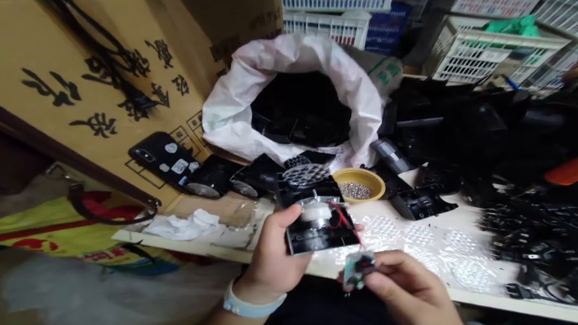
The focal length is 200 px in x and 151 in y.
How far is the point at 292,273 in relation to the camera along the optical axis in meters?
0.18

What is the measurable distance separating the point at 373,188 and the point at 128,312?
1043 mm

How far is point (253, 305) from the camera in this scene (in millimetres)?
167

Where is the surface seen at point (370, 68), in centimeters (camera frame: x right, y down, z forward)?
(20.8, -30.6, 54.3)

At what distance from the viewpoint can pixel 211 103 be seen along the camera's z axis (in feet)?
1.43

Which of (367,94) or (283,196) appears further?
(367,94)

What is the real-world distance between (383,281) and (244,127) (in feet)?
1.34

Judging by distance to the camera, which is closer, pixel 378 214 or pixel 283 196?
pixel 283 196

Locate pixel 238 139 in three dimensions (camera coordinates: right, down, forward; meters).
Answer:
(-0.098, -0.056, 0.436)

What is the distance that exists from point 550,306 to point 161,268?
1.11 metres

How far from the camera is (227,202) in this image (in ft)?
1.30

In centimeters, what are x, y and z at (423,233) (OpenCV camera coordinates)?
(25.1, 17.4, 32.8)

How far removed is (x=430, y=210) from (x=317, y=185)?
28.9 cm

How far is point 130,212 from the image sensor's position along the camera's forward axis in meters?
0.49

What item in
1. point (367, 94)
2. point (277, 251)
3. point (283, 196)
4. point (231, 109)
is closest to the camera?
point (277, 251)

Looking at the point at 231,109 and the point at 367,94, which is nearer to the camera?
the point at 367,94

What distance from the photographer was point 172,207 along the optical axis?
385 mm

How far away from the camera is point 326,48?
0.34 metres

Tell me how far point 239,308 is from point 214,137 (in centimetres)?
38.1

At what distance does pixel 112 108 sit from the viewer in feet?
0.96

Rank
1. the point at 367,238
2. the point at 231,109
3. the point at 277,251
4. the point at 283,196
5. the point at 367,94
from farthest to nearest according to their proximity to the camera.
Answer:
1. the point at 231,109
2. the point at 367,94
3. the point at 367,238
4. the point at 283,196
5. the point at 277,251

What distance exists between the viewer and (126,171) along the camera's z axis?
1.043 ft

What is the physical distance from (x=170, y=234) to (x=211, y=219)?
0.07m
